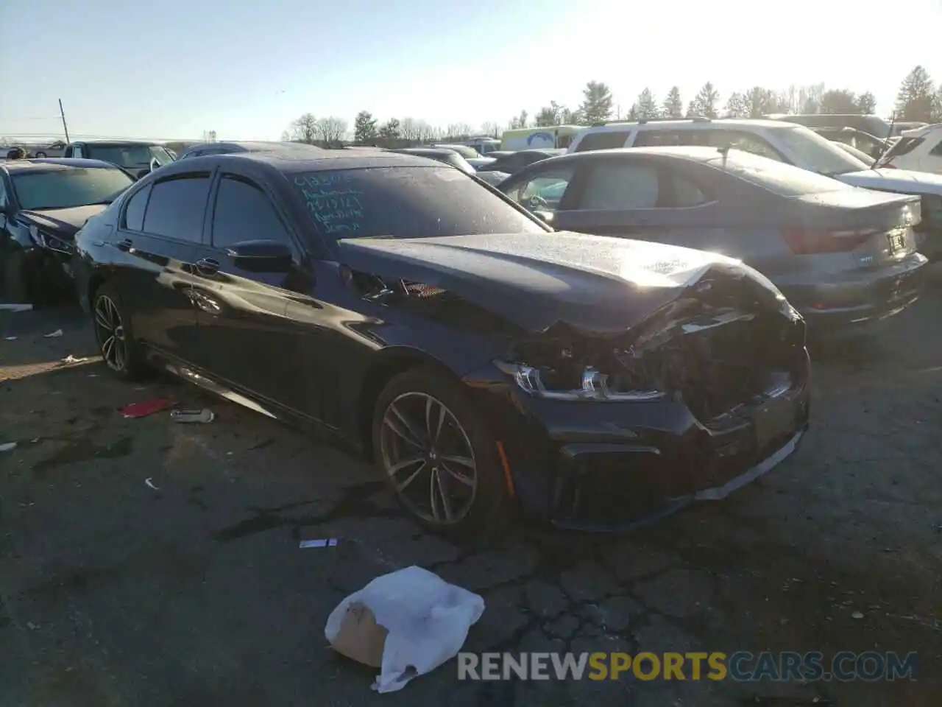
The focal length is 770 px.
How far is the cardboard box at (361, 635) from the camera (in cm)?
258.6
